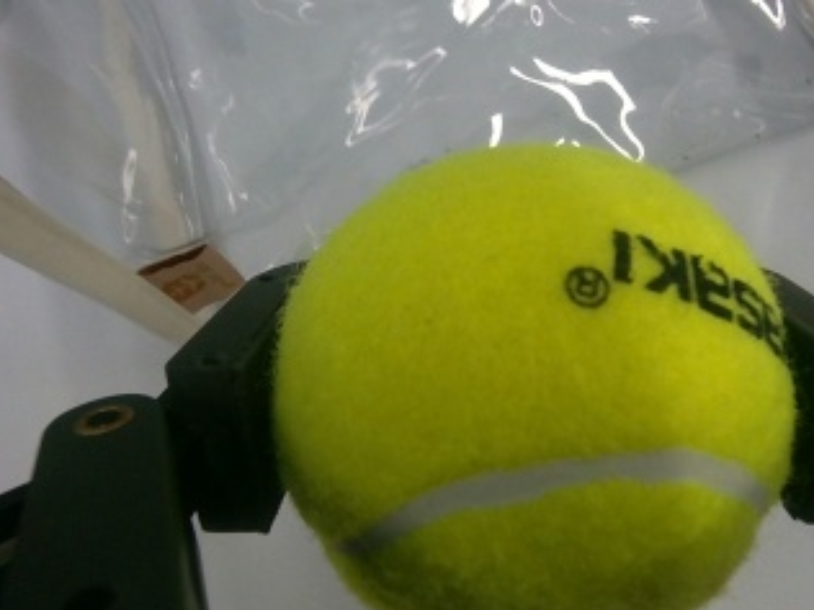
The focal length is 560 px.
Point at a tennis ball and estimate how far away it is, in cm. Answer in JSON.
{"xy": [534, 387], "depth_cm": 5.7}
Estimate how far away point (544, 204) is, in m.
0.065
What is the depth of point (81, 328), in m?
0.195
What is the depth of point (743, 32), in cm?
19.9
